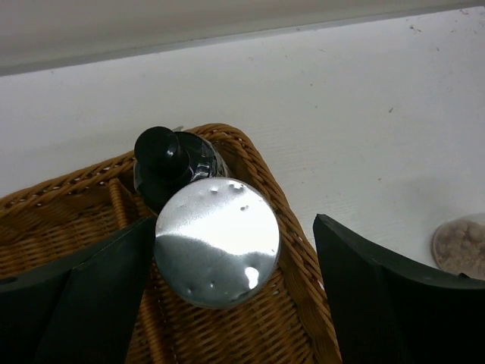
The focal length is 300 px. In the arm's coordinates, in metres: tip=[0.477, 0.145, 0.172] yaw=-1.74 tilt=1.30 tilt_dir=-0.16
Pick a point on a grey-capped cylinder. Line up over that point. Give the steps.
Grey-capped cylinder: at (217, 233)
Where the gripper would land: (233, 223)
Offset right in the picture ≈ -0.007 m
Offset up in the picture ≈ -0.009 m
Picture right, in the arm's axes = (cos(yaw), sin(yaw)) = (cos(-1.74), sin(-1.74)) = (-0.168, -0.986)
Picture up, in the arm's axes = (-sin(yaw), cos(yaw)) = (0.986, -0.168)
Move = offset right × picture right + offset up × picture up = -0.007 × (-0.168, -0.986) + (-0.009) × (0.986, -0.168) = (-0.008, 0.008) m
New position = tip + move = (0.477, 0.145) + (-0.008, 0.008) = (0.469, 0.153) m
Distance to move = √((-0.008)² + 0.008²) = 0.011 m
Lined up before moving (within 0.02 m)? 0.011 < 0.02, so yes
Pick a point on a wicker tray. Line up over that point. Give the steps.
Wicker tray: at (51, 219)
Where the gripper would land: (233, 223)
Offset right in the picture ≈ -0.179 m
Offset up in the picture ≈ 0.042 m
Picture right, in the arm's axes = (cos(yaw), sin(yaw)) = (cos(-1.74), sin(-1.74)) = (-0.168, -0.986)
Picture up, in the arm's axes = (-sin(yaw), cos(yaw)) = (0.986, -0.168)
Move = offset right × picture right + offset up × picture up = -0.179 × (-0.168, -0.986) + 0.042 × (0.986, -0.168) = (0.071, 0.169) m
New position = tip + move = (0.477, 0.145) + (0.071, 0.169) = (0.548, 0.314) m
Distance to move = √(0.071² + 0.169²) = 0.183 m
Lined up before moving (within 0.02 m)? 0.183 ≥ 0.02, so no
